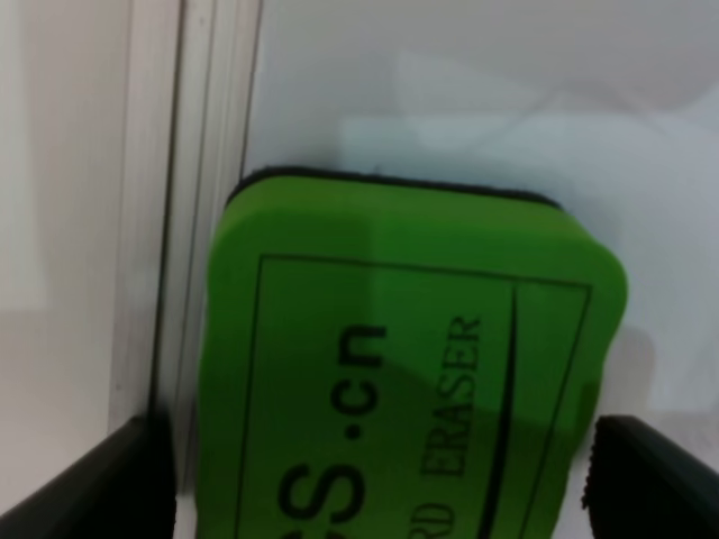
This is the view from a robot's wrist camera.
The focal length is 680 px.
> The spot at pixel column 567, row 241 is how far from the camera? In m, please.
0.087 metres.
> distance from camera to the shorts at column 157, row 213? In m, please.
Shorts not visible.
> Give the depth of the eraser at column 404, row 370 relative to the camera. In m, please.
0.091 metres.
> depth from camera for the spot at pixel column 265, row 221
In m, please.
0.083 metres.
